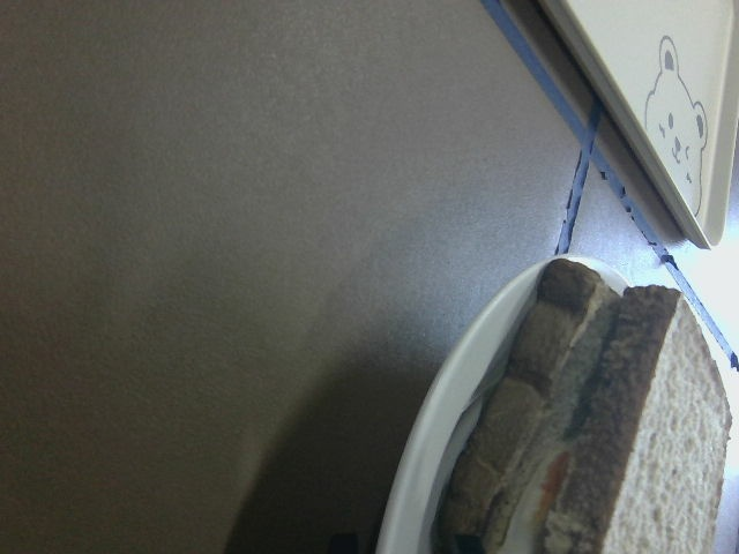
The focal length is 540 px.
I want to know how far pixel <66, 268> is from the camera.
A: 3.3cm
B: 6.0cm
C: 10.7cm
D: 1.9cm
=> C
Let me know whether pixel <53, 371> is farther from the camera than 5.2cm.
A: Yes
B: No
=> A
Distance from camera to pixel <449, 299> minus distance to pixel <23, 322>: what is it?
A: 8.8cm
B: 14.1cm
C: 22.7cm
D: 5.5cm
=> A
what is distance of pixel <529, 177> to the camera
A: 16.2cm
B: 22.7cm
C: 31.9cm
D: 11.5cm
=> B
